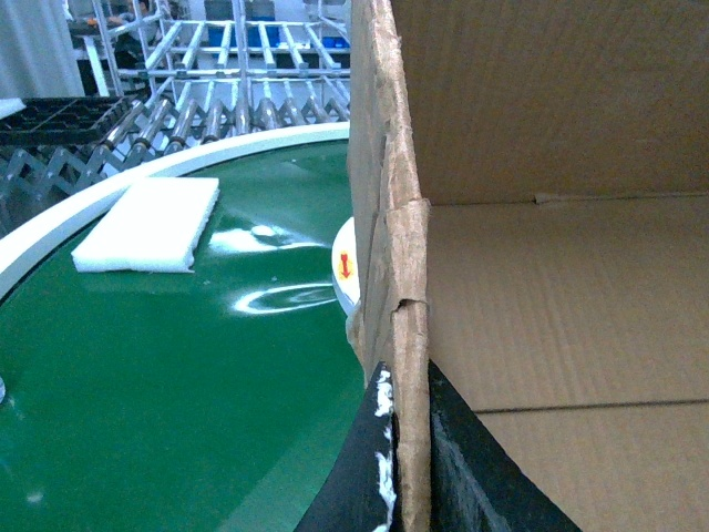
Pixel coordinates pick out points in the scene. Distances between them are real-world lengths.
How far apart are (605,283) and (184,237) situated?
696 millimetres

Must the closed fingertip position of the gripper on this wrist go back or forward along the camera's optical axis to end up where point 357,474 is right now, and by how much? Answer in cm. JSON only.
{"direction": "back", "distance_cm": 3.5}

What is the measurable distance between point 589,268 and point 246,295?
53.1cm

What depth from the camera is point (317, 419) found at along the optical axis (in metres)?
0.519

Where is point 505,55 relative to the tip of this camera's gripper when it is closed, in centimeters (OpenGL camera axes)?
(6.4, 13.7, -13.2)

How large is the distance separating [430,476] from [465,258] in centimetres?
25.2

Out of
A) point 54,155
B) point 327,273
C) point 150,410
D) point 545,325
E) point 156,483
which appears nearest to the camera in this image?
point 545,325

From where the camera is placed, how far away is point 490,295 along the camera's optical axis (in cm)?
30.5

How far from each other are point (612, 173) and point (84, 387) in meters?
0.607

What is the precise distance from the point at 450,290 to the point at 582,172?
5.00 inches

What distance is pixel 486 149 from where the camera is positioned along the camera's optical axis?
0.291m

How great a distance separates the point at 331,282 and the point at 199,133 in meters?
1.114

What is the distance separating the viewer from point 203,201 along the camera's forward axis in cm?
91.4

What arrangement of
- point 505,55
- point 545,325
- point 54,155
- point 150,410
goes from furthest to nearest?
1. point 54,155
2. point 150,410
3. point 545,325
4. point 505,55

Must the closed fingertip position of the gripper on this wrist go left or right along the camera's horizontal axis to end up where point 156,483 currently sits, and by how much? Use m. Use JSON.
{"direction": "left", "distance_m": 0.218}

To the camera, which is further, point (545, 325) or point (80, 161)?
point (80, 161)

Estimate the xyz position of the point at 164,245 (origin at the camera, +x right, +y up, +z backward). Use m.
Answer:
(-0.348, 0.053, -0.775)

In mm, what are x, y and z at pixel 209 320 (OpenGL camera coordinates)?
(-229, -66, -660)

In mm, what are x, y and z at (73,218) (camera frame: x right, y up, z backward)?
(-546, 107, -834)

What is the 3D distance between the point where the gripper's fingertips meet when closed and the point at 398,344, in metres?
0.019

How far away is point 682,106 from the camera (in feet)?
0.882

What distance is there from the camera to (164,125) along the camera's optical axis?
1.634m

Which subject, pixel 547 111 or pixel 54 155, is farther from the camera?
pixel 54 155

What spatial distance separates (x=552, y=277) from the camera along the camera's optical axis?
31.3cm

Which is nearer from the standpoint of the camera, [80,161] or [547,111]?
[547,111]

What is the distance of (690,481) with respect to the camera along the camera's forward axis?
251 millimetres

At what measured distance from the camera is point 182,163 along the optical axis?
107.6cm
